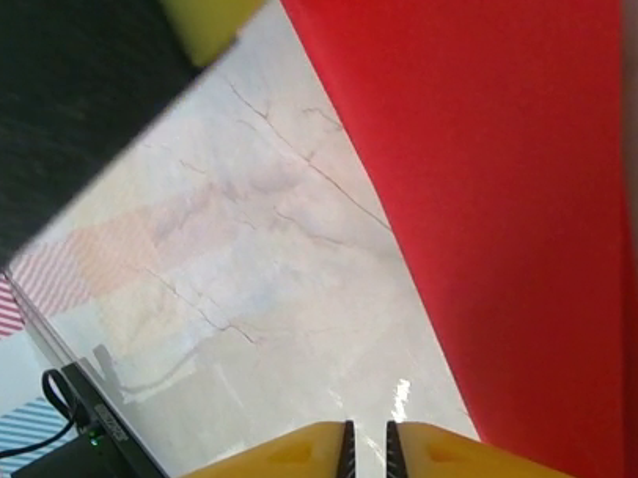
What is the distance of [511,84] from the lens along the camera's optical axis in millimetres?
73

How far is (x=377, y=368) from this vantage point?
0.13 meters

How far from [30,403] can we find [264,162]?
671mm

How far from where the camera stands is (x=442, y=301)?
9.6 cm

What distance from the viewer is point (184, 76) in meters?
0.04

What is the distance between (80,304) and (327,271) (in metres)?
0.28

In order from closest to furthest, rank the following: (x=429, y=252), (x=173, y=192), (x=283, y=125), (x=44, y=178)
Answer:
1. (x=44, y=178)
2. (x=429, y=252)
3. (x=283, y=125)
4. (x=173, y=192)

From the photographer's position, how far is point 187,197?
0.18 meters

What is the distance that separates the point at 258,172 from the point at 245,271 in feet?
0.12

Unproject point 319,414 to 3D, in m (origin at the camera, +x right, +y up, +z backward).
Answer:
(0.000, -0.046, -0.163)

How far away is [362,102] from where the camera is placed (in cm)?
9.2

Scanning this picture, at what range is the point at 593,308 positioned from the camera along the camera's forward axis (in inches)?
3.01

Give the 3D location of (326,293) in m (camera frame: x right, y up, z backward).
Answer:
(0.002, -0.012, -0.136)

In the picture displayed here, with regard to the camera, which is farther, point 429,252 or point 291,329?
point 291,329

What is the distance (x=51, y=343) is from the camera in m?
0.56

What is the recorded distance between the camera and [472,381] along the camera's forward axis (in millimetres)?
98

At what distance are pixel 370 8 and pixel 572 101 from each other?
1.24 inches

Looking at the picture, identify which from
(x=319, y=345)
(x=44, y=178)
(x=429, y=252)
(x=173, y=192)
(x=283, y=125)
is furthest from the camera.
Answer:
(x=173, y=192)

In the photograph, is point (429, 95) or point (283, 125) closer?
point (429, 95)

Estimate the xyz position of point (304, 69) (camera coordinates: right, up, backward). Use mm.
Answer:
(-3, 30, -111)

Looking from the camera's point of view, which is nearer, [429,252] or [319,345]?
[429,252]

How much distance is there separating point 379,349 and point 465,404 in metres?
0.03

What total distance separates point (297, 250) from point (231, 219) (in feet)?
0.09
